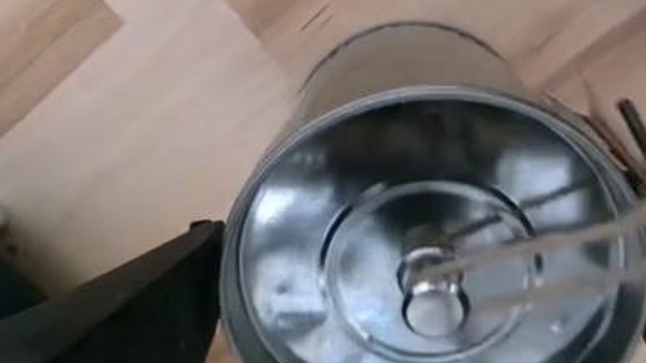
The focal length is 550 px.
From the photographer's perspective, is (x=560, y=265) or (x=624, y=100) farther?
(x=624, y=100)

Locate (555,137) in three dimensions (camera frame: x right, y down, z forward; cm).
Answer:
(3.9, -0.7, 8.8)

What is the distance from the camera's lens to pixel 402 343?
0.342ft

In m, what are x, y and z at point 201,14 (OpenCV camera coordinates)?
(-0.037, -0.051, 0.169)

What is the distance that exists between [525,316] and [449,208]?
2.6 centimetres

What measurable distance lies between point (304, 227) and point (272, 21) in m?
0.089

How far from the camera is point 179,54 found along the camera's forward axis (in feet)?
0.573

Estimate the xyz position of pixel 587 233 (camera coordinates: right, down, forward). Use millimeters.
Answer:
(46, 9, 91)

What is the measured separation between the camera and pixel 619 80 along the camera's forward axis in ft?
0.533

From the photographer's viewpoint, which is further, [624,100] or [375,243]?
[624,100]

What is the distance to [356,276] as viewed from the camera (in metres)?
0.102

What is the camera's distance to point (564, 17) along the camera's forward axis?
157 mm

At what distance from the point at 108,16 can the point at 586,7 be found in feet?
0.478

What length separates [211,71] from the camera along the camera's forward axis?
0.576 feet

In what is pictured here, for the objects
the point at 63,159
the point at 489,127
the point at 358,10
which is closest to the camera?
the point at 489,127

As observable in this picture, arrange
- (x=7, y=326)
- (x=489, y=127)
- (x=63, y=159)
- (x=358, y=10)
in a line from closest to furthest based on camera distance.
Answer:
1. (x=7, y=326)
2. (x=489, y=127)
3. (x=358, y=10)
4. (x=63, y=159)

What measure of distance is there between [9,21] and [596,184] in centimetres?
17.5

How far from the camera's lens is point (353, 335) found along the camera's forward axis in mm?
106

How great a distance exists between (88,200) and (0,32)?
59 millimetres

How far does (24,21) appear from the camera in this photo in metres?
0.175

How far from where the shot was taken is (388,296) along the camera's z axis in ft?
0.333

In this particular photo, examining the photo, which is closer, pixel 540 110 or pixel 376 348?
pixel 540 110
